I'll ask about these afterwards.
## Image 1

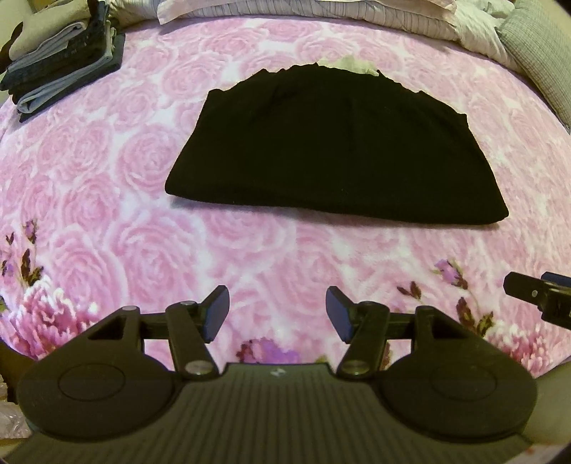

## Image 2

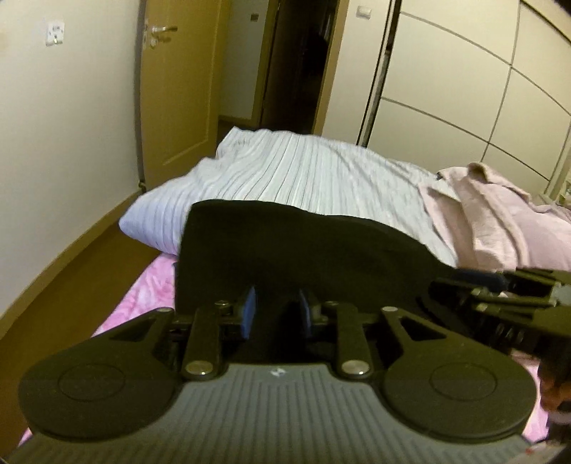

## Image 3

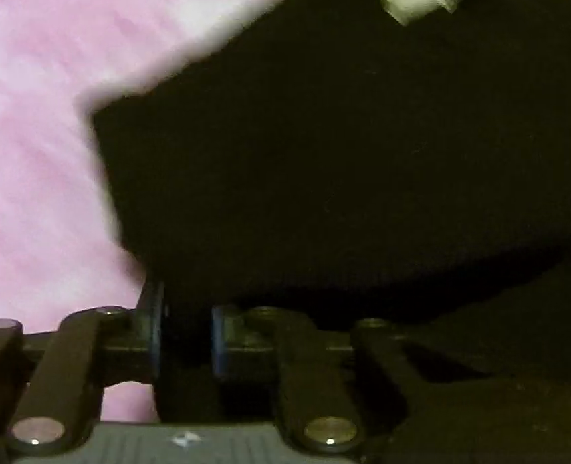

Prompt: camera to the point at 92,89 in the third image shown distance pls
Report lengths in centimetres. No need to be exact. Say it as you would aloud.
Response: twenty-five centimetres

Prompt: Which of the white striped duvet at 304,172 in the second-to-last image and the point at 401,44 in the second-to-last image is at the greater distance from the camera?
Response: the point at 401,44 in the second-to-last image

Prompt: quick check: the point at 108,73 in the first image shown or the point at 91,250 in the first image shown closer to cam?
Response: the point at 91,250 in the first image shown

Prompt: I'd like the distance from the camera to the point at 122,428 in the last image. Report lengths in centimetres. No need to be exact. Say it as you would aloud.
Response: six centimetres

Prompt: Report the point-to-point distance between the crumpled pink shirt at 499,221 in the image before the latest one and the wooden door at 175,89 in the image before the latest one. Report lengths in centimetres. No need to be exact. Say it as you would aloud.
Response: one hundred fifty-two centimetres

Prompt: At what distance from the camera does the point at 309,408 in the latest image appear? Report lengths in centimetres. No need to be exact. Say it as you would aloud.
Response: seven centimetres

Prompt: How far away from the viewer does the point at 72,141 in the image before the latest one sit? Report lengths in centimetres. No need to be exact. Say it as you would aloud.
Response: eighty-two centimetres

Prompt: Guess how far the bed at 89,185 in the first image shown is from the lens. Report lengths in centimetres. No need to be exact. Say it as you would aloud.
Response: thirty-three centimetres

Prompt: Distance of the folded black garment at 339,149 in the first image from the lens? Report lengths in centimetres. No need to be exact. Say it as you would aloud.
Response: thirty-four centimetres

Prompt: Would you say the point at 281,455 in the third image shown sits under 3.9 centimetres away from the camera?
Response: no

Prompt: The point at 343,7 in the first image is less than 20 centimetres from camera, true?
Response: no

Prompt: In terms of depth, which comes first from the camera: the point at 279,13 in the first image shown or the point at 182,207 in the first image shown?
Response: the point at 182,207 in the first image shown

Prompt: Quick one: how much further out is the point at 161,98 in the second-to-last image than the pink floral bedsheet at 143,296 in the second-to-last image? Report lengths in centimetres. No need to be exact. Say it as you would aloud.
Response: eighty-two centimetres

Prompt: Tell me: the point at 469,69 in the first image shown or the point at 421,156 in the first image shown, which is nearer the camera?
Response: the point at 421,156 in the first image shown

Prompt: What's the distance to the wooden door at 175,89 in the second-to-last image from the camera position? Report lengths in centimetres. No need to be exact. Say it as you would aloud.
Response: one hundred twenty-six centimetres

